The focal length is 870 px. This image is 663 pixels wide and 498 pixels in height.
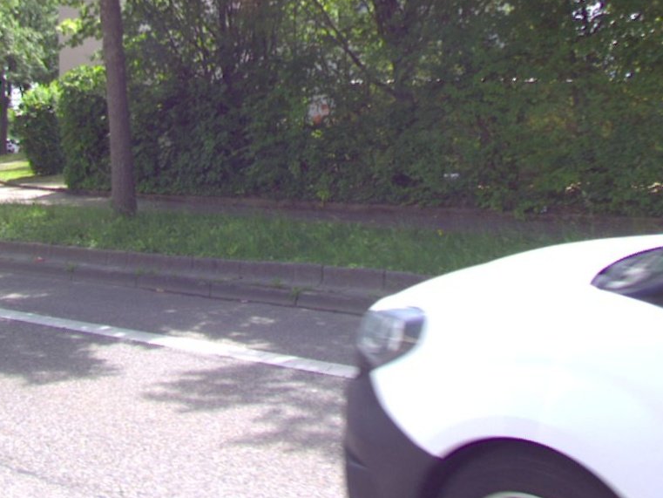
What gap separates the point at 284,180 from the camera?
15.2 metres

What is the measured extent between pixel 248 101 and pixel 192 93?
1128 millimetres

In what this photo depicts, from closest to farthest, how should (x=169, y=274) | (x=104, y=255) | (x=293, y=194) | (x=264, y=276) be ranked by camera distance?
(x=264, y=276), (x=169, y=274), (x=104, y=255), (x=293, y=194)

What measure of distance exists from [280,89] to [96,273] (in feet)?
31.0

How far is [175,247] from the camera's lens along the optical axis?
31.8ft

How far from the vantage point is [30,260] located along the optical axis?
1040 cm

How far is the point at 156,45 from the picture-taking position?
57.6ft

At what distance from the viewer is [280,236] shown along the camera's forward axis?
10.0 metres

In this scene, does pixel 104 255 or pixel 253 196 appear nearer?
pixel 104 255

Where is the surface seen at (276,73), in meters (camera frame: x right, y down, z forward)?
(-0.95, -2.89, 14.63)

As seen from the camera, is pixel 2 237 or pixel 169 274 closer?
pixel 169 274

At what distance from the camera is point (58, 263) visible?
10.2 m

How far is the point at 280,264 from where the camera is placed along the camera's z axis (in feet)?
28.4

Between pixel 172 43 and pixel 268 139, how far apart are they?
4.59m

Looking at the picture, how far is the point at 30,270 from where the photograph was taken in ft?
32.1

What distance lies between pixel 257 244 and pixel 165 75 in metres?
11.2

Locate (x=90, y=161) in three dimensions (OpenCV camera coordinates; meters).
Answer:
(-5.59, -1.91, 19.51)

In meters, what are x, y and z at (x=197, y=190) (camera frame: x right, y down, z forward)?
(-2.59, -1.07, 16.54)

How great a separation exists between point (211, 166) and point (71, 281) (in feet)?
23.0

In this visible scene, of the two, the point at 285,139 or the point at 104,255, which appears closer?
the point at 104,255

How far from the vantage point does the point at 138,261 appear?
9.45 m

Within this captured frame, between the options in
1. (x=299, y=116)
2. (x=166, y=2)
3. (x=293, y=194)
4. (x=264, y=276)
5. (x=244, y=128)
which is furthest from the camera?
(x=166, y=2)

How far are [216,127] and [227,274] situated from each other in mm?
7843
